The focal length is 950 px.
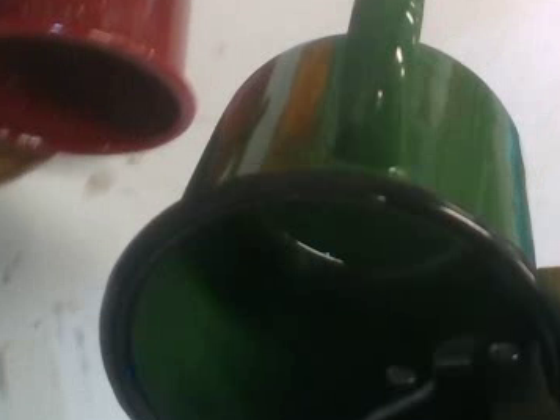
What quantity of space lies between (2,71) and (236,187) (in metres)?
0.262

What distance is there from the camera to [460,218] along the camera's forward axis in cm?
14.5

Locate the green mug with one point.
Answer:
(378, 166)

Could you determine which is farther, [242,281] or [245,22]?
[245,22]

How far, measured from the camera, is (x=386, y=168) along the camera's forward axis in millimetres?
147

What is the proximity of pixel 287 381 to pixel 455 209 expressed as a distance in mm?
81

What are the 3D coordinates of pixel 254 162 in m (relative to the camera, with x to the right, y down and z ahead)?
(-0.004, -0.008, 0.155)

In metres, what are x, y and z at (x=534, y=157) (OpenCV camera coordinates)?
(0.136, -0.028, 0.498)

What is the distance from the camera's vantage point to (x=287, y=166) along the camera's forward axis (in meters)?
0.149

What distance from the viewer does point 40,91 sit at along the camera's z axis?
1.297 feet

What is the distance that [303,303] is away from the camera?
0.742 ft

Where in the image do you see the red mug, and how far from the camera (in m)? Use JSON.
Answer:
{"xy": [63, 8], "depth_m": 0.322}

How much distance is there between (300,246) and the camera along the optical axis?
0.758 feet

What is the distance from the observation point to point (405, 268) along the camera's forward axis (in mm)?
227

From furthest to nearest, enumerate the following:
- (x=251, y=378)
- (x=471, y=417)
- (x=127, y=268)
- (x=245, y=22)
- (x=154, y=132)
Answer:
(x=245, y=22)
(x=154, y=132)
(x=251, y=378)
(x=127, y=268)
(x=471, y=417)

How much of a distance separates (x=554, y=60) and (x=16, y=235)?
29.9 cm

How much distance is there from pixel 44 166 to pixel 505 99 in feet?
0.788

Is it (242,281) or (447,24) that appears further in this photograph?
(447,24)

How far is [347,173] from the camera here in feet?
0.472
